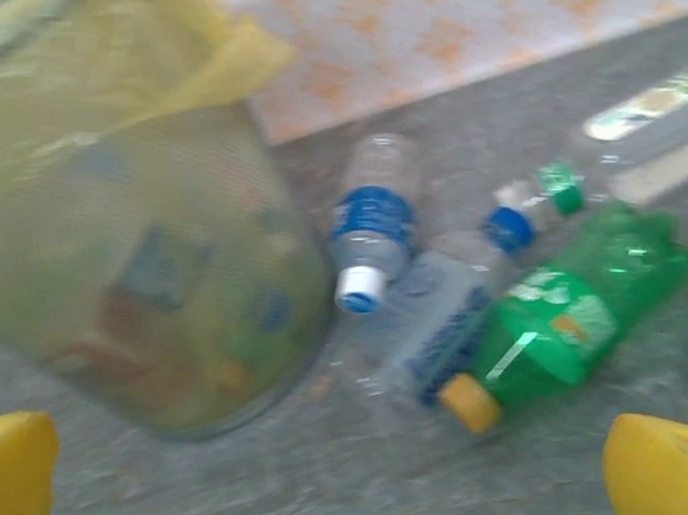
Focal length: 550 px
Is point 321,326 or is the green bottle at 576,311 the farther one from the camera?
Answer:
The farther one is point 321,326.
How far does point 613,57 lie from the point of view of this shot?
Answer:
Close to 508 millimetres.
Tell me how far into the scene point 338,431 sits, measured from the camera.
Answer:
Its depth is about 359 millimetres.
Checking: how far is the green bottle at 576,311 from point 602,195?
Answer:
Roughly 127 millimetres in a straight line.
